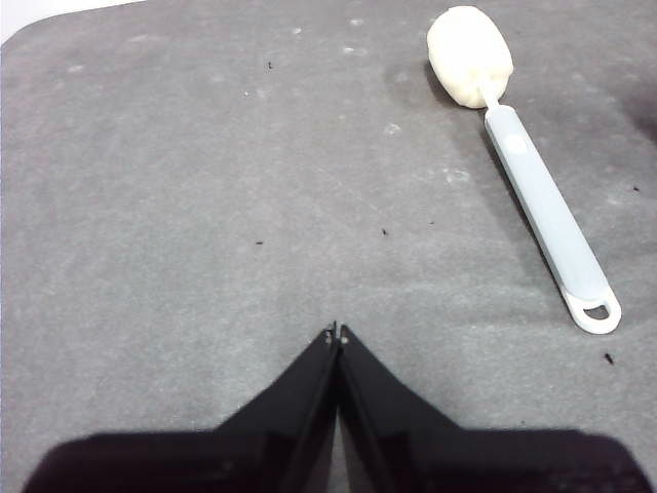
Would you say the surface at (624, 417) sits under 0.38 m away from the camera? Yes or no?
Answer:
Yes
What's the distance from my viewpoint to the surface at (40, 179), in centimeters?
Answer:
Approx. 34.2 cm
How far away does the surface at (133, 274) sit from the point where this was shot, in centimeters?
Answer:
Approx. 26.1 cm
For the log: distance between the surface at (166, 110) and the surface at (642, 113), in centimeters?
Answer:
Approx. 36.5 cm
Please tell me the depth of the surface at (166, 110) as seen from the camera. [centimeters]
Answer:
Approx. 40.2 cm
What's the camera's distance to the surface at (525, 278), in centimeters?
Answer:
Approx. 23.0 cm
